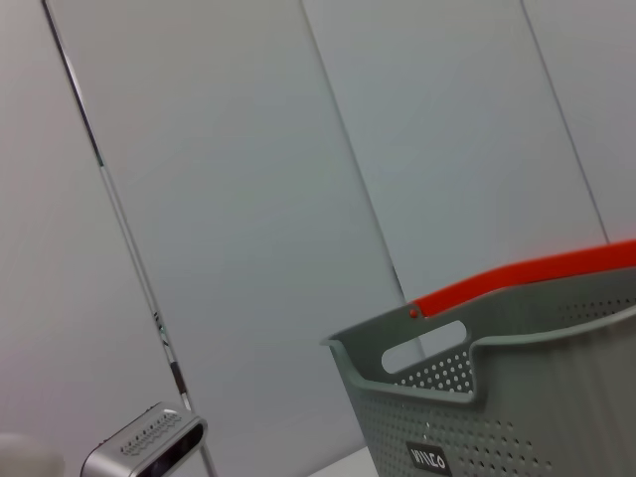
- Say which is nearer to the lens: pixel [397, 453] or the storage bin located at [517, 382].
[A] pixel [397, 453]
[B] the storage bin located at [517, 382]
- [B] the storage bin located at [517, 382]
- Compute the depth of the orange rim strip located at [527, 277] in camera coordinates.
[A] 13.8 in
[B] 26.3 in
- [B] 26.3 in
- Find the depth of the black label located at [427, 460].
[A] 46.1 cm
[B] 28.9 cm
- [A] 46.1 cm
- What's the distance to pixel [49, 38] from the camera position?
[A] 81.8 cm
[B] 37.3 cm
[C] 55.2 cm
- [A] 81.8 cm
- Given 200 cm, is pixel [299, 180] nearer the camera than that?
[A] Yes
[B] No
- [A] Yes
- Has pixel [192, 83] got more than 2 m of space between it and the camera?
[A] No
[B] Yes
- [A] No
